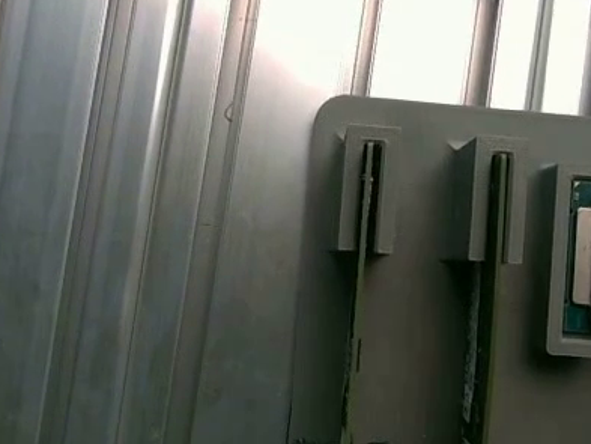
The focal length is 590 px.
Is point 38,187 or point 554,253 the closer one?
point 554,253

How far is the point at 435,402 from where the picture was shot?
180 millimetres

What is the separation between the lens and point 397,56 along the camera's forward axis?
0.638ft

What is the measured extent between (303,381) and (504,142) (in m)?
0.094

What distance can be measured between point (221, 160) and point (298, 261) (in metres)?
0.041

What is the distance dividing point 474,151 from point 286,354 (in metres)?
0.084

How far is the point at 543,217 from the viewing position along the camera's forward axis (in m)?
0.180

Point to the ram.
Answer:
[352, 307]

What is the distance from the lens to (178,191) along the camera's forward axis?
0.632 feet

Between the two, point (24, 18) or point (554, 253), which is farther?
point (24, 18)

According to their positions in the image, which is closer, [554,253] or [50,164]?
[554,253]

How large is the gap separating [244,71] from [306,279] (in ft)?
0.232

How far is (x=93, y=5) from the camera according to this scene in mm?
197

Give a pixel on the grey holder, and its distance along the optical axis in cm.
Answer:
(417,364), 18.1 cm

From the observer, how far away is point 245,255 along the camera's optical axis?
0.622 feet

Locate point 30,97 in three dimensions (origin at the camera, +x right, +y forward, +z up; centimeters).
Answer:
(-8.6, 19.5, 4.0)

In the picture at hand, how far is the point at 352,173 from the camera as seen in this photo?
0.167 meters

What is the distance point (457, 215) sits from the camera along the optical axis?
17.5 cm

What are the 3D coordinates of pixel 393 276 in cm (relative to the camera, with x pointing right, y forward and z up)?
(3.0, 18.3, -1.7)
